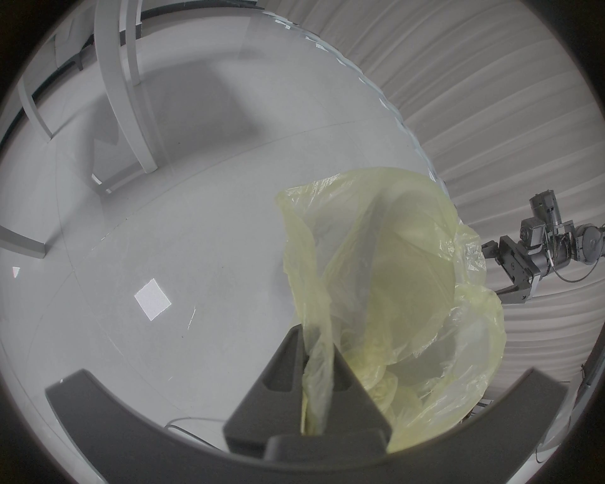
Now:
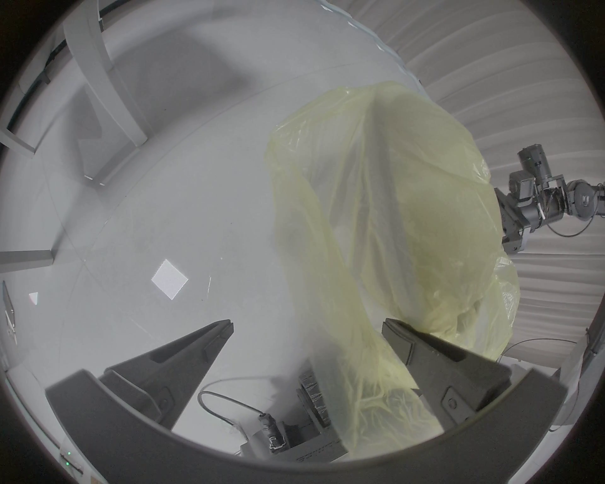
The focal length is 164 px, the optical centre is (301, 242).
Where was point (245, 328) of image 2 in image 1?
[221, 368]
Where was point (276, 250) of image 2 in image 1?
[262, 298]
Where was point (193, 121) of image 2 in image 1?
[202, 161]
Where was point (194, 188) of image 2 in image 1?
[192, 227]
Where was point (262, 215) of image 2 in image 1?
[253, 263]
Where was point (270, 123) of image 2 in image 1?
[273, 175]
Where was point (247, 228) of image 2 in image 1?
[237, 273]
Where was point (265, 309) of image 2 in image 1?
[244, 355]
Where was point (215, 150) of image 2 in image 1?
[218, 193]
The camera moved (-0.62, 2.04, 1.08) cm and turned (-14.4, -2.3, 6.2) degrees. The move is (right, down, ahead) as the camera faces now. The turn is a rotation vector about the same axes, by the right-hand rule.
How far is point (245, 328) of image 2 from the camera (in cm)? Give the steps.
In image 1: (221, 368)
Lens distortion: too large to triangulate
Depth by eye ≈ 26.7 cm
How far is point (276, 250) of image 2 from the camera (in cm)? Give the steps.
In image 1: (262, 298)
Lens distortion: small
Corrected for the turn = (262, 298) rotated by (14.4, 2.3, -6.2) degrees = (275, 258)
Parallax in y = 258 - 250 = 8 px, too small to triangulate
Depth by eye ≈ 29.0 cm
